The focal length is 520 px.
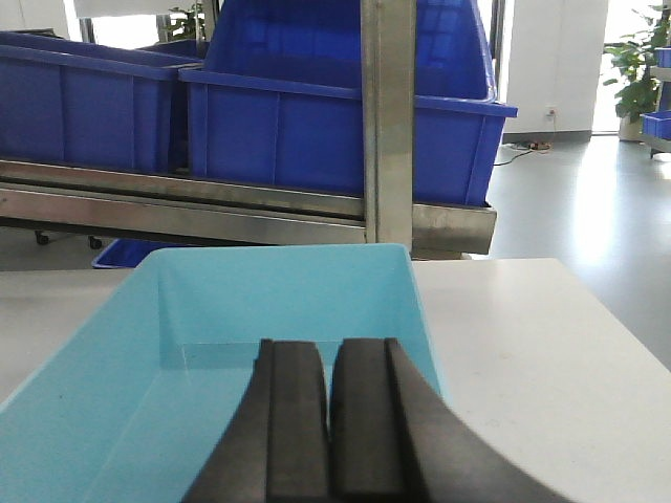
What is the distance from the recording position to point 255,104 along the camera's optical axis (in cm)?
71.4

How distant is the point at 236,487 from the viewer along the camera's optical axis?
0.231 ft

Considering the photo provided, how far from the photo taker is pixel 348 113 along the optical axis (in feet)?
2.32

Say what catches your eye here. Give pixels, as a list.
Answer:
- floor (587,199)

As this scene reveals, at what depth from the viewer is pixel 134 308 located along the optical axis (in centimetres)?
44.4

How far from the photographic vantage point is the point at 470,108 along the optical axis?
68.6cm

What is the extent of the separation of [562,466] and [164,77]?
0.66 metres

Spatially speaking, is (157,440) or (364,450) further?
(157,440)

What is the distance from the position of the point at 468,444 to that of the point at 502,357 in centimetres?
45.1

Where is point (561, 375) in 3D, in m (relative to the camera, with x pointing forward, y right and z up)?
(0.469, 0.203, -0.127)

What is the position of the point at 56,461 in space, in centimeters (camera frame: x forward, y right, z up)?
(32.6, -17.4, -14.2)

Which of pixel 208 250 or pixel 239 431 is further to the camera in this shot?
pixel 208 250

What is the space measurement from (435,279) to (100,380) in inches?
16.71

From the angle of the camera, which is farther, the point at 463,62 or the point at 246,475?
the point at 463,62

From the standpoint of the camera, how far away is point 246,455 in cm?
7.8

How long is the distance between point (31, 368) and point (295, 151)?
407 mm

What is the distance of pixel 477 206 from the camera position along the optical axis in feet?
2.47

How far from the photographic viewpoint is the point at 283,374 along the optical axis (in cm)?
9.8
